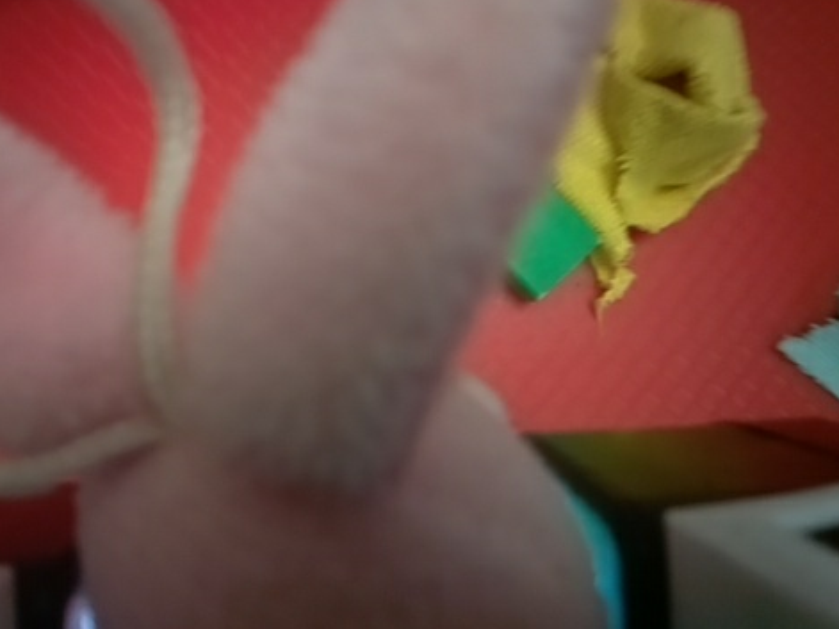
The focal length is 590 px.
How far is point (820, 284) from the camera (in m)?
0.192
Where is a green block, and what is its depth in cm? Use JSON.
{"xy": [556, 239], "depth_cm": 18.4}
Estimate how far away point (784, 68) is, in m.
0.194
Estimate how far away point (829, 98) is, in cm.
19.4
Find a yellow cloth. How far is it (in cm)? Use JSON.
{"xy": [668, 123], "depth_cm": 15.6}
